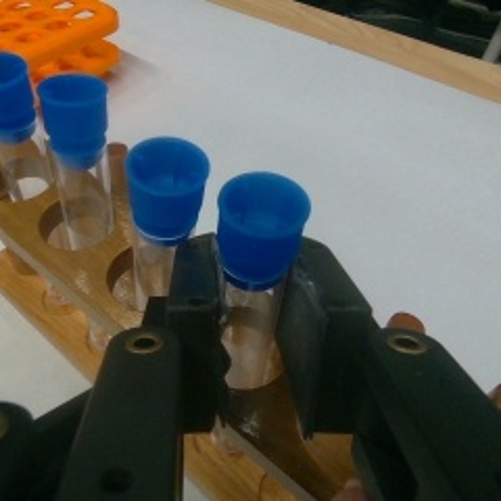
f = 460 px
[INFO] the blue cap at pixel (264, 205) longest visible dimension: 0.018 m
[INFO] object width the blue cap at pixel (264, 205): 0.012 m
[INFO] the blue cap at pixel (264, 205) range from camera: 0.071 m
